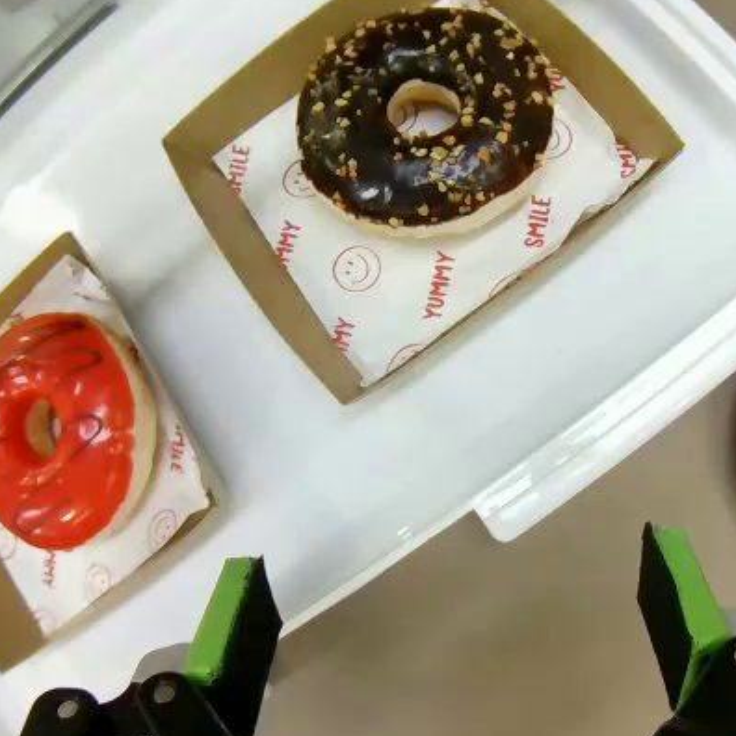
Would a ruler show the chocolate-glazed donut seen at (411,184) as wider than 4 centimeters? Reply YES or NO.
YES

